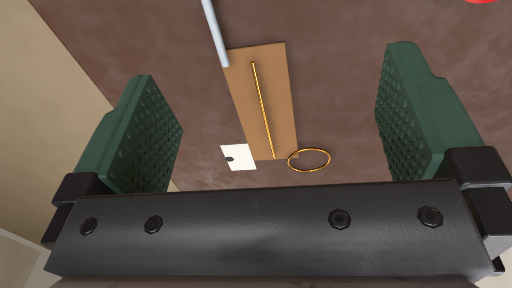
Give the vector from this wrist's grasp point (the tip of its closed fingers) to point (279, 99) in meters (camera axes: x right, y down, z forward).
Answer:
(0.034, -0.053, 0.355)

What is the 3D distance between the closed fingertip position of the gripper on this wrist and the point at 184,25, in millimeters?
317

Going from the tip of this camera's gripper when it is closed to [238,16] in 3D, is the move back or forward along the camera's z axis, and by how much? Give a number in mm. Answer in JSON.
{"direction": "forward", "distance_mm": 250}

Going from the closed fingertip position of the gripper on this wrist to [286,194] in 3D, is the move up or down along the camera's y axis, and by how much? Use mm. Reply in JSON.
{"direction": "down", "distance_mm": 34}

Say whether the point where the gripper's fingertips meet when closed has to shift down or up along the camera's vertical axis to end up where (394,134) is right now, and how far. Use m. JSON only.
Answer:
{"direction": "down", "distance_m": 0.019}

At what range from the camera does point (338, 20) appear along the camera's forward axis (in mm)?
377

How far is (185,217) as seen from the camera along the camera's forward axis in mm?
69

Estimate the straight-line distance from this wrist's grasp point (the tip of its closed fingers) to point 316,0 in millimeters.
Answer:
286

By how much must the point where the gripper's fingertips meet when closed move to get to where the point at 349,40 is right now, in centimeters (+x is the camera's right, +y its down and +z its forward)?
(12.4, -12.1, 26.9)

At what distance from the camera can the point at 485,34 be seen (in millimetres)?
380

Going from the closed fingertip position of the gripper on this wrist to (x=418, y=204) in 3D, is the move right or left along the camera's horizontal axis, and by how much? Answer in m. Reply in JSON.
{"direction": "right", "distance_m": 0.029}

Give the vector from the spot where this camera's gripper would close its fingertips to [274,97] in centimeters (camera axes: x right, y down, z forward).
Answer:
(2.6, -5.5, 35.2)

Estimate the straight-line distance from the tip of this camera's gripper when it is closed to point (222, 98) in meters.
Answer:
0.378

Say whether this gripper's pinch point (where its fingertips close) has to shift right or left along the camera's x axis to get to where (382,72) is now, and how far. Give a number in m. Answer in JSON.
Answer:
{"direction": "right", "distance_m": 0.045}

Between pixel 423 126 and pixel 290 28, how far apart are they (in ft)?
1.128

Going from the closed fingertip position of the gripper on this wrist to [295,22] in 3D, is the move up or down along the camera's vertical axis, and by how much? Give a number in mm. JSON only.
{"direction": "up", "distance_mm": 139}

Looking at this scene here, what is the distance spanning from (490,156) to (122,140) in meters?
0.108

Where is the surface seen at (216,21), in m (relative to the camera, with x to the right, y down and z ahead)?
(-0.051, -0.160, 0.374)

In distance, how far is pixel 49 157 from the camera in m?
2.053

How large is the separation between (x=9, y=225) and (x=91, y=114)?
8.558 feet
